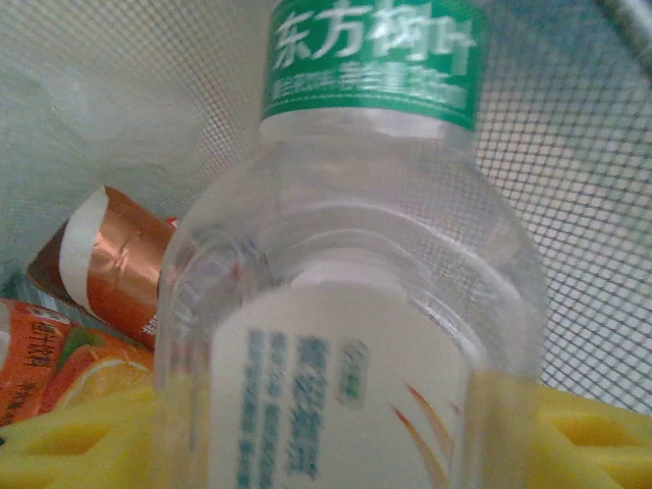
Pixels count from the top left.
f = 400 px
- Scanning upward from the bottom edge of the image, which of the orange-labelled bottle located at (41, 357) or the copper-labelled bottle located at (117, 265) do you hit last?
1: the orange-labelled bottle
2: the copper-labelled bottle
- 2
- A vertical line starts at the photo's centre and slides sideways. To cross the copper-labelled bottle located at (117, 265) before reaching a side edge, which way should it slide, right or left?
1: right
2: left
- 2
